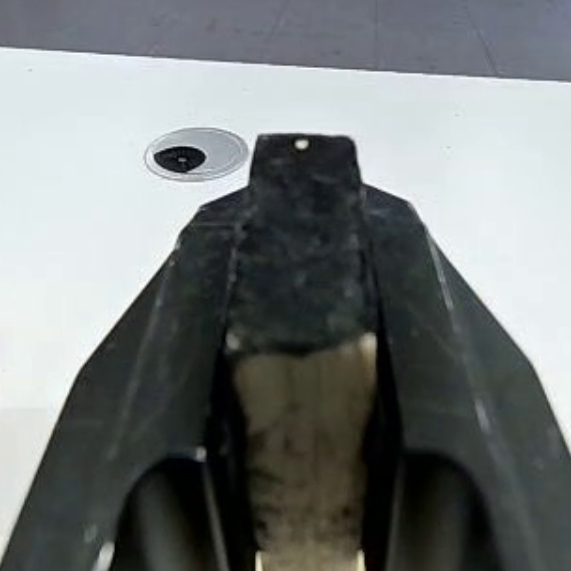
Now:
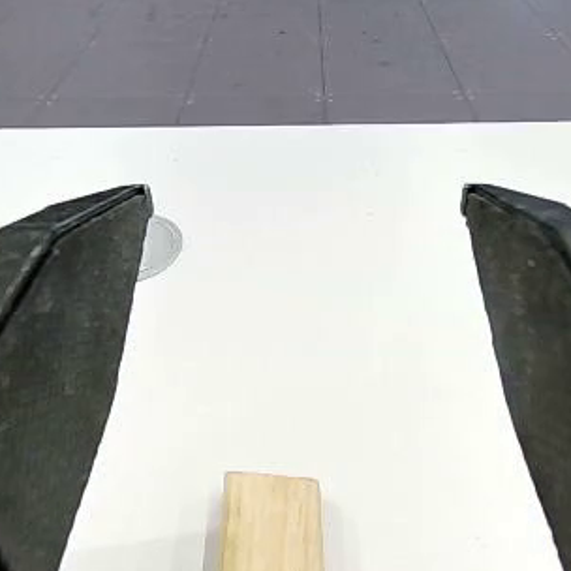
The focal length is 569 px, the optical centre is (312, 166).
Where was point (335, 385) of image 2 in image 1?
hidden
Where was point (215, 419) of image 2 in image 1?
hidden
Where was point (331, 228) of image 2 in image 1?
[404, 149]
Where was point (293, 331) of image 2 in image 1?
hidden
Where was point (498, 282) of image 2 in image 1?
on the gripper
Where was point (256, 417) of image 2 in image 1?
hidden
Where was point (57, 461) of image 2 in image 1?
on the gripper
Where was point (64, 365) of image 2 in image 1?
on the gripper
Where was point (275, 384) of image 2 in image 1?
hidden
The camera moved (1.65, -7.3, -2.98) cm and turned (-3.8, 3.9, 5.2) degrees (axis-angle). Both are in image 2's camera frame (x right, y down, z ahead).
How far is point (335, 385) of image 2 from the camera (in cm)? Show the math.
Same point in image 1: hidden, so can't triangulate
Depth by eye ≈ 26.8 cm
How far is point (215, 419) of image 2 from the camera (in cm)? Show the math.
Same point in image 1: hidden, so can't triangulate
Depth by eye ≈ 25.4 cm
